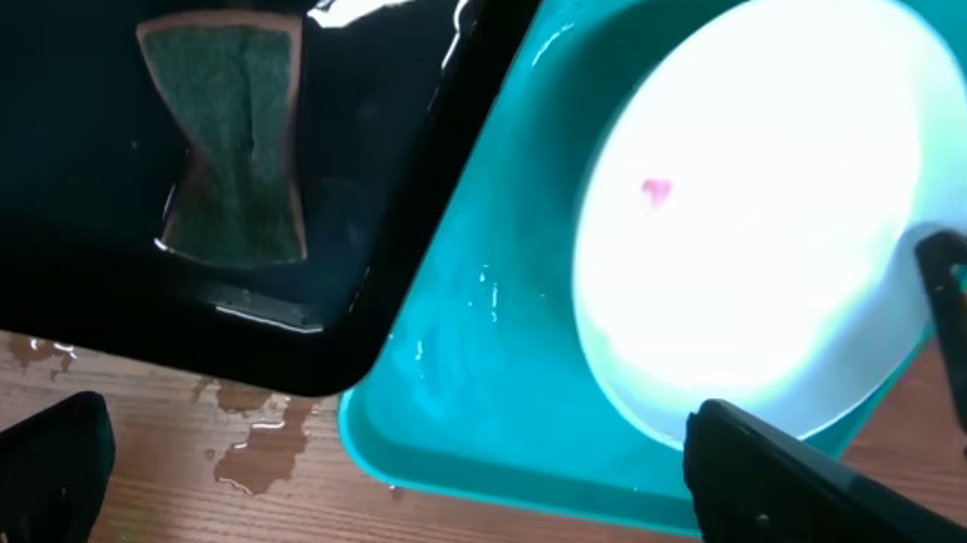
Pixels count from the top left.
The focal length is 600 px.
In the image, the wet turquoise tray at pixel (481, 421) is, relative to the green sponge, on the right.
versus the green sponge, the wet turquoise tray at pixel (481, 421) in camera depth: farther
Looking at the image, the wet turquoise tray at pixel (481, 421) is positioned relative to the green sponge in this vertical direction: down.
